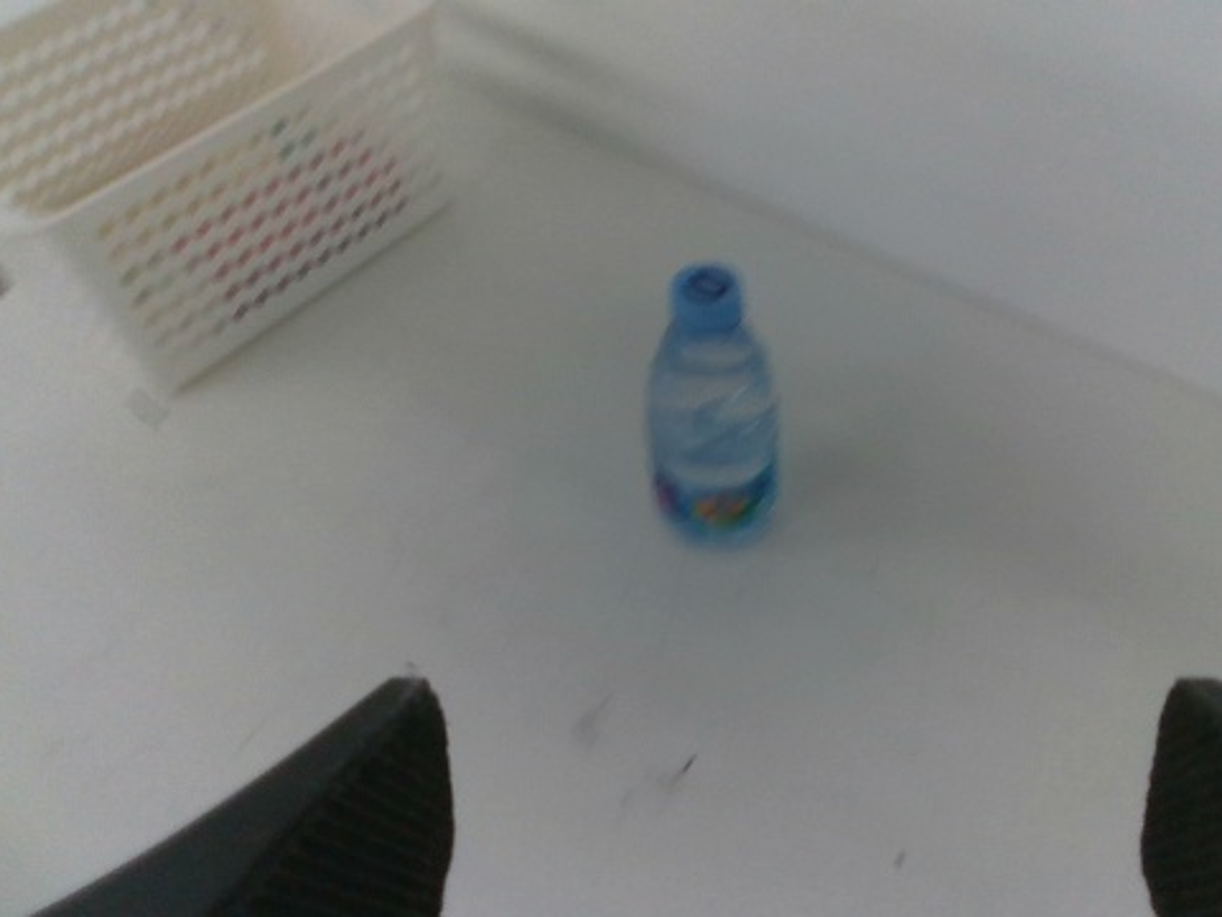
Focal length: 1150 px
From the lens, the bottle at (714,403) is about 50.4 centimetres away.
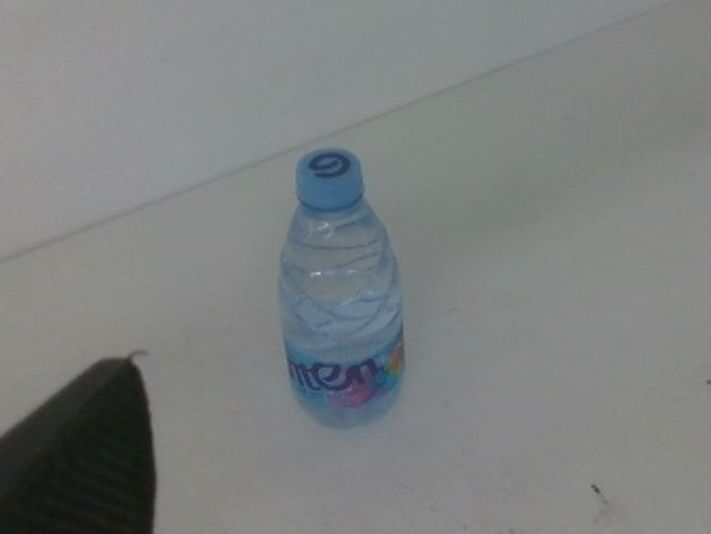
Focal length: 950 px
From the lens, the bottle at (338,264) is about 45.8 centimetres away.
